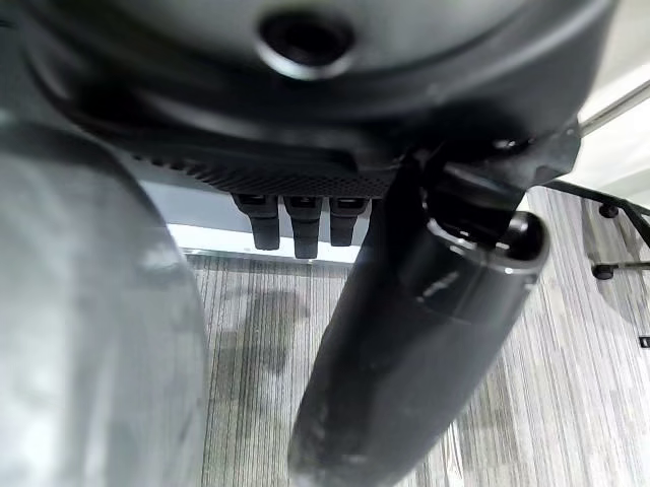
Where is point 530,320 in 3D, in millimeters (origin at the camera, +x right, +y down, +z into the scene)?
(566, 190, 912)

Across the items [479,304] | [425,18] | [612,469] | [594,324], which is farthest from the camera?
[594,324]

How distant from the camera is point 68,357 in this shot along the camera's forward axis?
0.455 ft

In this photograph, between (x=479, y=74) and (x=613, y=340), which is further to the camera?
(x=613, y=340)

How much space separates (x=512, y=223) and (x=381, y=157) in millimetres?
30

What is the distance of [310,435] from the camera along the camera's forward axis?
0.098 metres

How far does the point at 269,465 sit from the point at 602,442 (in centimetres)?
92.1

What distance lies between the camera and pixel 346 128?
2.21 inches

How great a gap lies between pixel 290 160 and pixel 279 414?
2.216 feet

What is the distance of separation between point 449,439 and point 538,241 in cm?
83.6

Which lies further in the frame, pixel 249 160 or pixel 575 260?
pixel 575 260

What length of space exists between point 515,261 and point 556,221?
1257mm

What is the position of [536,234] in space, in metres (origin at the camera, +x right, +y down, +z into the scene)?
(0.041, -0.004, 0.064)

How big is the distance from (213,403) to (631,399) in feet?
3.940

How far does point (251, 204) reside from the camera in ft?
0.389

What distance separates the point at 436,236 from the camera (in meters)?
0.058

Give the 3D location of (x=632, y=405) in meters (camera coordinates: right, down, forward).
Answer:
(0.897, 0.458, 0.928)

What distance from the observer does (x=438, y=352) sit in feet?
0.222

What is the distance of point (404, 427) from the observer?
0.079 meters

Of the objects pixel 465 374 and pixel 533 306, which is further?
pixel 533 306

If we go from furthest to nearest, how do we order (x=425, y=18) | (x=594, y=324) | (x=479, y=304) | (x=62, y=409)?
(x=594, y=324), (x=62, y=409), (x=479, y=304), (x=425, y=18)

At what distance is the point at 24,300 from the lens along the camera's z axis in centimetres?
13.0

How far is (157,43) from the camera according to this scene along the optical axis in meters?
0.044
